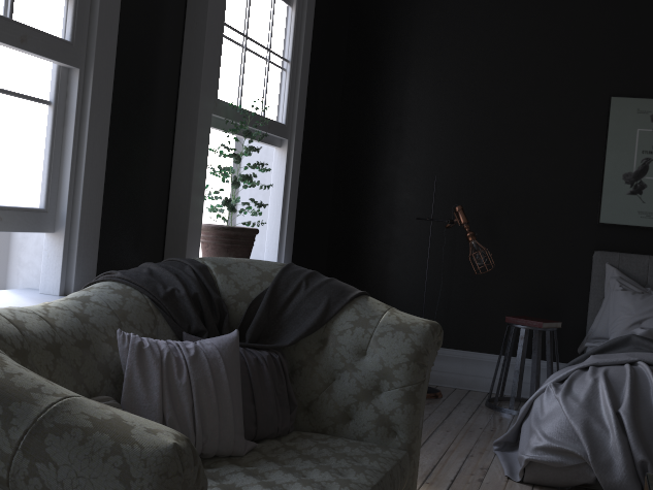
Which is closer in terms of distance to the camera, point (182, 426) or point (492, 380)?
point (182, 426)

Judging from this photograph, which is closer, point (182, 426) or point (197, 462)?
point (197, 462)

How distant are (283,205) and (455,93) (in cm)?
217

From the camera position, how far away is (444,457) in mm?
5467

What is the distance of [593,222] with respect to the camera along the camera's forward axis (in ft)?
24.9

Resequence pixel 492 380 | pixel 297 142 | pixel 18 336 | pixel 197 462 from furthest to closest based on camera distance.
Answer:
pixel 492 380
pixel 297 142
pixel 18 336
pixel 197 462

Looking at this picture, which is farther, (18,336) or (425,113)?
(425,113)

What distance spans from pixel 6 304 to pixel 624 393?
3.22 meters

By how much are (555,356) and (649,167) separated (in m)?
1.75

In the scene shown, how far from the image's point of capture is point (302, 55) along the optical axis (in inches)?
263

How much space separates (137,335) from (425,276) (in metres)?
4.96

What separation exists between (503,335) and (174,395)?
16.4ft

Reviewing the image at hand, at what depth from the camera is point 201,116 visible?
5133 millimetres

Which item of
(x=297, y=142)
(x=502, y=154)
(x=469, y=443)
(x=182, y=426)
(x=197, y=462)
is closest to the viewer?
(x=197, y=462)

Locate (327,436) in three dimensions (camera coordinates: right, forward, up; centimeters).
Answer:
(1, 385, -80)

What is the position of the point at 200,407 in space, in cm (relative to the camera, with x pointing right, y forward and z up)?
(-45, 327, -58)

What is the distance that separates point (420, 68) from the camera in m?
8.01

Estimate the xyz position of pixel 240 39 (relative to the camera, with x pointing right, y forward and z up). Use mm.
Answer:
(-533, 5697, 1280)

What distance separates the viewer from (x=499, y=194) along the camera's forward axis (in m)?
7.82

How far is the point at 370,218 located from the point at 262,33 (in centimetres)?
254

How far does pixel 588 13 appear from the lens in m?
7.61

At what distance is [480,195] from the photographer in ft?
25.8

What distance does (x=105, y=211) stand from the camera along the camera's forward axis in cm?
452
